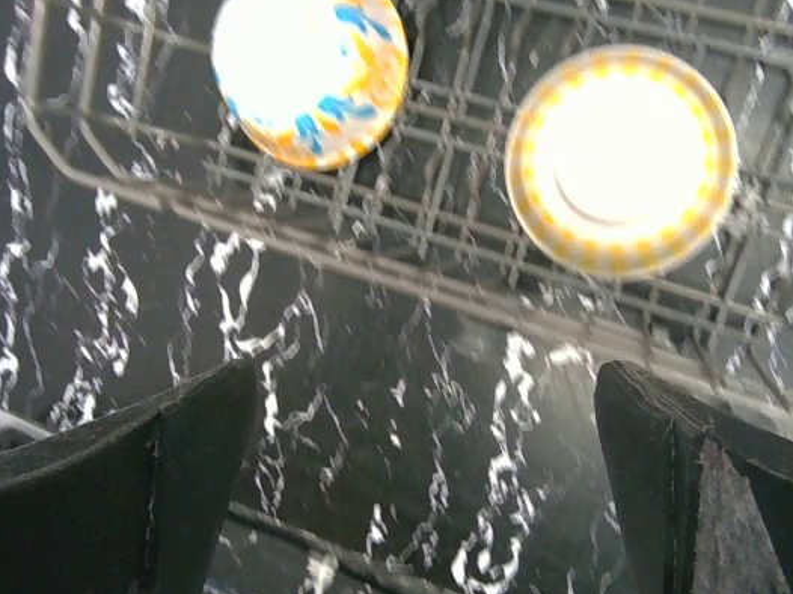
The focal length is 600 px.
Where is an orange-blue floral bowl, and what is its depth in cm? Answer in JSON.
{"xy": [311, 58], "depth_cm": 30.6}
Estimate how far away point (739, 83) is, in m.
0.309
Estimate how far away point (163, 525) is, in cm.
9.9
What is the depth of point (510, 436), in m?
0.377
